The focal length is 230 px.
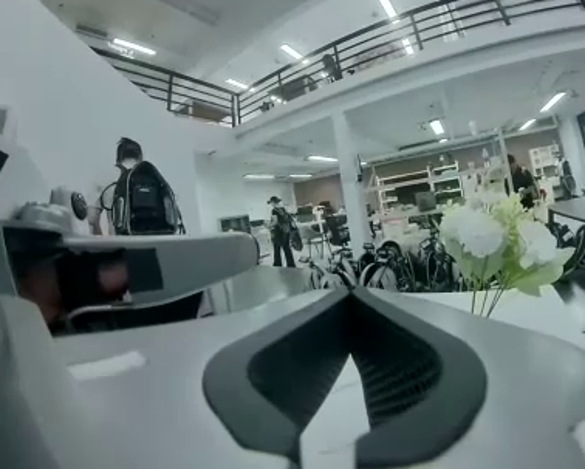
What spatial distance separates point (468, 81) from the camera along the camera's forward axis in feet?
6.48

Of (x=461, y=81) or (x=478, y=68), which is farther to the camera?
(x=461, y=81)

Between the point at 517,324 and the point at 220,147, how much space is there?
5118mm

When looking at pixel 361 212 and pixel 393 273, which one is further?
pixel 361 212

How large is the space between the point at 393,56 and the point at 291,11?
2460mm

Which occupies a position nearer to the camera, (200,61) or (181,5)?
(181,5)

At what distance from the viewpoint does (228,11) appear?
3.63 meters

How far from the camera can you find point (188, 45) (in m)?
4.71

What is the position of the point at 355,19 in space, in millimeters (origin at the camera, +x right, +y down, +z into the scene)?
(1221, -5108, 3950)

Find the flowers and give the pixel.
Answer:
(494,239)

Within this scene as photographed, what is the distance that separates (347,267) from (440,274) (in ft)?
3.10

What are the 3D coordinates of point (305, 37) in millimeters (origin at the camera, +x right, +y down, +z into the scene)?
(55, -5030, 4770)

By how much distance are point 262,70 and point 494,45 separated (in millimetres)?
6627

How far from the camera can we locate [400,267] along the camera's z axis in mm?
2149

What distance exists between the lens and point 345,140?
2.98 m

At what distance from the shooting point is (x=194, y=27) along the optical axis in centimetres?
414.8

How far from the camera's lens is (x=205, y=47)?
183.01 inches

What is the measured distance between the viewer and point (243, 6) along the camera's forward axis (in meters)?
3.46
